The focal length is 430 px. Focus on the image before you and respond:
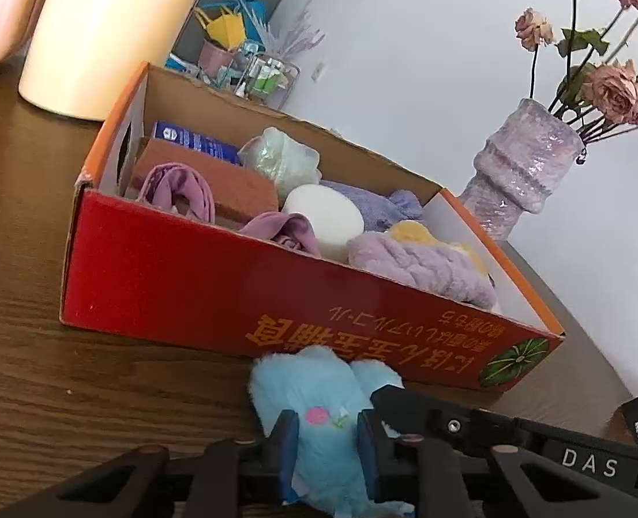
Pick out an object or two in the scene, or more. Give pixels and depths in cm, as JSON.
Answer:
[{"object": "light blue plush toy", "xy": [322, 426], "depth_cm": 13.8}, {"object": "red cardboard box", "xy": [241, 299], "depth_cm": 18.2}]

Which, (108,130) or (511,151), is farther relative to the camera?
(511,151)

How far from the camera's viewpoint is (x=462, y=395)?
287mm

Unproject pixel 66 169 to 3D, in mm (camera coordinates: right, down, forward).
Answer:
(-177, -68, 263)

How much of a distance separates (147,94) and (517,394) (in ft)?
1.315

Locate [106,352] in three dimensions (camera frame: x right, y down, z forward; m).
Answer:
(-0.094, 0.039, 0.171)

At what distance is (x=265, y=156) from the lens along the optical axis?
12.86 inches

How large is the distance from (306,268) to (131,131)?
0.157 metres

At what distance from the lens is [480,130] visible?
1008mm

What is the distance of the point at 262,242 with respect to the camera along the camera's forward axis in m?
0.166

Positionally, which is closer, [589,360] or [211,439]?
[211,439]

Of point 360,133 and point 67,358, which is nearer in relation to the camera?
point 67,358

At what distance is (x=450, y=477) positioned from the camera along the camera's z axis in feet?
0.245

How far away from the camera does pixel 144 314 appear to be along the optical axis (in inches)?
6.92

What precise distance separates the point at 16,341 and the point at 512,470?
18.5cm

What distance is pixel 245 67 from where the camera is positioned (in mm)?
1919

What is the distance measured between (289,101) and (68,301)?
196.7cm

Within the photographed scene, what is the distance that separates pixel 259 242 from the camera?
0.165 m
